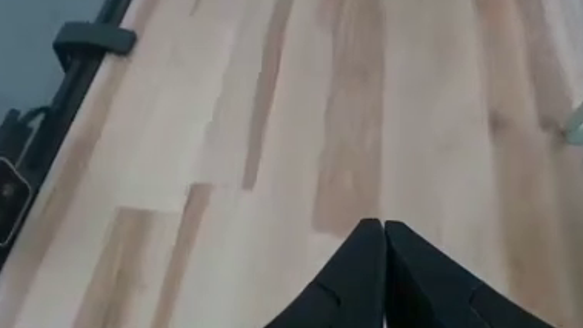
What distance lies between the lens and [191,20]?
1.491 ft

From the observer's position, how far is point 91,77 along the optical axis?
412 millimetres

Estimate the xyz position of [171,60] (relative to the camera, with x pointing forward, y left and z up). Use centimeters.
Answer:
(42.6, 9.9, 8.6)

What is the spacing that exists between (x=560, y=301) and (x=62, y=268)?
32.3cm

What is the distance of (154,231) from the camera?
34.1cm

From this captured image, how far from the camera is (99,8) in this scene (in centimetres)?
45.7

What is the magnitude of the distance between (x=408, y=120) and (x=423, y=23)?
4.83 inches

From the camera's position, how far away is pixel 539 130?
0.398 metres

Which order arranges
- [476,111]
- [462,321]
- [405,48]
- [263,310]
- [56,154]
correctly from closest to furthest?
[462,321] < [263,310] < [56,154] < [476,111] < [405,48]

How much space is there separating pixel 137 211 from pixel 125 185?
0.024m

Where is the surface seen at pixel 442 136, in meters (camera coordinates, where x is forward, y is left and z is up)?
(0.392, -0.121, 0.022)

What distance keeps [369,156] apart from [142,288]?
183 millimetres

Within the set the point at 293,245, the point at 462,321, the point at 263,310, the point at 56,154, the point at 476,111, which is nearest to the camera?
the point at 462,321

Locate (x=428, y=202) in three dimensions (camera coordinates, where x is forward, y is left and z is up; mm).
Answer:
(359, -100, -28)

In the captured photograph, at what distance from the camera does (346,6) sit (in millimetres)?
473

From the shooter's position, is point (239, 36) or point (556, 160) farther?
point (239, 36)

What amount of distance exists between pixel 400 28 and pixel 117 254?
1.016 feet

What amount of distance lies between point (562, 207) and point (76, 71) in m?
0.393

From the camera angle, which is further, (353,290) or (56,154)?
(56,154)

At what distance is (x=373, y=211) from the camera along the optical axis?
0.353m

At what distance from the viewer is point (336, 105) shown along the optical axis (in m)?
0.406

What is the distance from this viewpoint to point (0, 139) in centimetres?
32.1

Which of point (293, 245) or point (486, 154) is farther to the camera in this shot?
point (486, 154)
